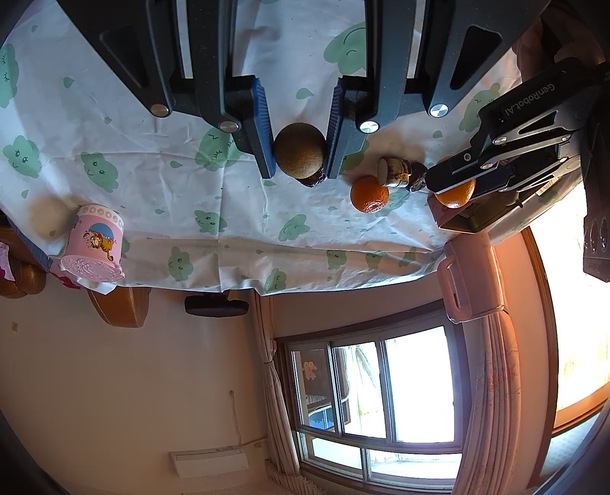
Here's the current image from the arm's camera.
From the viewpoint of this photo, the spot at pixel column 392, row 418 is 45.9 inches away.
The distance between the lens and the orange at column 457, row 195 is 5.4 inches.
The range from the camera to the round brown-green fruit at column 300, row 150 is 4.0 inches.
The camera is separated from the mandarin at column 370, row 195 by 9.9 inches.
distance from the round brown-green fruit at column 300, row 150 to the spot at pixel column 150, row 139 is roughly 6.4 inches
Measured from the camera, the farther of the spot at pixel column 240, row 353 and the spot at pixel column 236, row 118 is the spot at pixel column 240, row 353.
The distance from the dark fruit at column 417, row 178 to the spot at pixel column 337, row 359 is 75.0 inches.
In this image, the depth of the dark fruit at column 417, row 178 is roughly 9.4 inches.
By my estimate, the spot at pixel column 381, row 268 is 19.3 inches from the camera.
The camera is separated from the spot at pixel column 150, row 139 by 6.6 inches.
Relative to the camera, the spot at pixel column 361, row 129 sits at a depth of 3.0 inches.
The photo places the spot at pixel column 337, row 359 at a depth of 69.3 inches.
